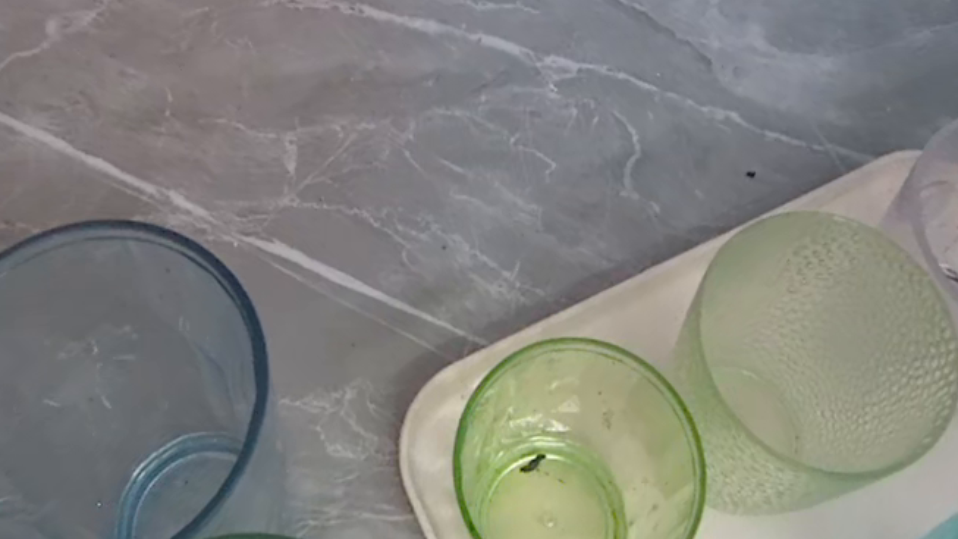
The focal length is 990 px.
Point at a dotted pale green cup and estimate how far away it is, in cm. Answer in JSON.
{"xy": [823, 356], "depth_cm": 28.4}
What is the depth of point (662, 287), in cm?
39.5
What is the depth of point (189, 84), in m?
0.432
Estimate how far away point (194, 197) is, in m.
0.410
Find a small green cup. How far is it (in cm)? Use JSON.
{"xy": [577, 475], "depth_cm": 35.9}
